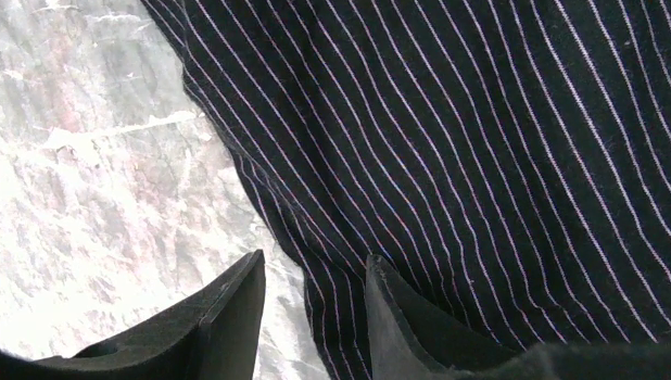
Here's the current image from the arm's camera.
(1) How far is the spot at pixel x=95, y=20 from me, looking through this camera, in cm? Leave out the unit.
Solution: 17.8
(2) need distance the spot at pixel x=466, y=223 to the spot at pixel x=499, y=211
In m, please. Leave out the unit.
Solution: 0.009
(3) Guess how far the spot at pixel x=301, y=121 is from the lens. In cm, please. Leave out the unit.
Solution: 13.2
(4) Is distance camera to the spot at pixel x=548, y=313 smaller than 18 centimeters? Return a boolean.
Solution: True
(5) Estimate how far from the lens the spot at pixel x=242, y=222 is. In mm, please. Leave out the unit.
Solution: 175
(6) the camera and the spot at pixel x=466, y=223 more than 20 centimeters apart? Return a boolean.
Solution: False
